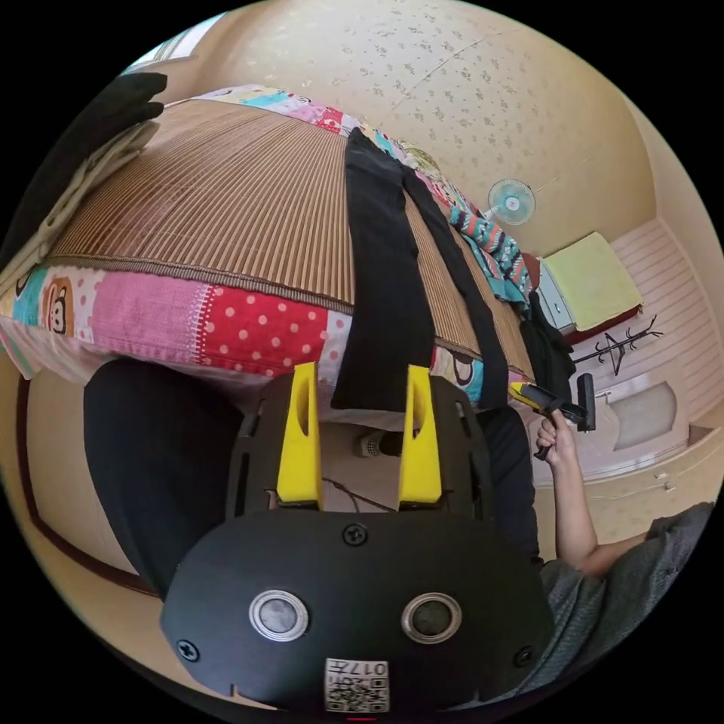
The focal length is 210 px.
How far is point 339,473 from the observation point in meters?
0.871

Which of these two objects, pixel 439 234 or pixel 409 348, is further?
pixel 439 234

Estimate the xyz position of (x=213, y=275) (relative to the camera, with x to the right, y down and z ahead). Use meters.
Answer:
(-0.136, -0.086, 0.152)

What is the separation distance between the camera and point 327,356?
0.698 feet

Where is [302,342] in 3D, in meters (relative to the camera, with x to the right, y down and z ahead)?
(-0.059, -0.028, 0.196)

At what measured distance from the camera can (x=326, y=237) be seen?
238 millimetres

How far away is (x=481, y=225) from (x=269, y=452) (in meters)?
1.000

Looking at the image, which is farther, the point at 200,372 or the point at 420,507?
the point at 200,372

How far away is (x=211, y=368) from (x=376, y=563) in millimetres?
202

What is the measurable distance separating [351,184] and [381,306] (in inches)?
12.16

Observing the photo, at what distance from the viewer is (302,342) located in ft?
0.642

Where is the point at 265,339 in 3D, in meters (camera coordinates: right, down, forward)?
(-0.089, -0.029, 0.178)

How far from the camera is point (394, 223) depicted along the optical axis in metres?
0.342

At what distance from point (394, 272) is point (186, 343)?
10.65 inches

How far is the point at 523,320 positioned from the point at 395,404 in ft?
3.029

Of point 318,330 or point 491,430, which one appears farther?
point 491,430

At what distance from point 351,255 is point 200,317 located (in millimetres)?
194

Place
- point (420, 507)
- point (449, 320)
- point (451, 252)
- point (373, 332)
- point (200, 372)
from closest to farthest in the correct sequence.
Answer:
point (420, 507) → point (200, 372) → point (373, 332) → point (449, 320) → point (451, 252)

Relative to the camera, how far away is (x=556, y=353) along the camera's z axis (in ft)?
2.185

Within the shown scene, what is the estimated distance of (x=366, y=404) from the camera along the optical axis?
9.27 inches

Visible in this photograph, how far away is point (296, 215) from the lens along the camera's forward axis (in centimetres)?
22.8

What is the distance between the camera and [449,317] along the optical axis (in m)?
0.361

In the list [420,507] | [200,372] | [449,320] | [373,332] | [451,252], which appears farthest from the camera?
[451,252]
